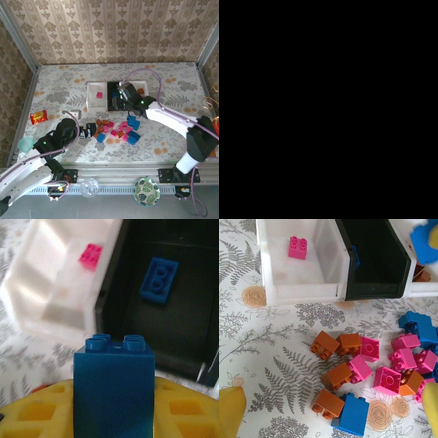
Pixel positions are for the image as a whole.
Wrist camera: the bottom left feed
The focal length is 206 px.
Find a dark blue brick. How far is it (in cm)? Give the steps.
Position in the image: (114, 388)
Endpoints: (73, 388), (154, 388)
Apparent span = 154 - 73 = 81 px
True span ≈ 3.1 cm
Depth = focal length · true span / apparent span = 206 · 3.1 / 81 = 7.9 cm
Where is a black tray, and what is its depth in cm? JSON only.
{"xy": [202, 317], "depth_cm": 23.7}
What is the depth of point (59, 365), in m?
0.27
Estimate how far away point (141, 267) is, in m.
0.27
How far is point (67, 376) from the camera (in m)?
0.27
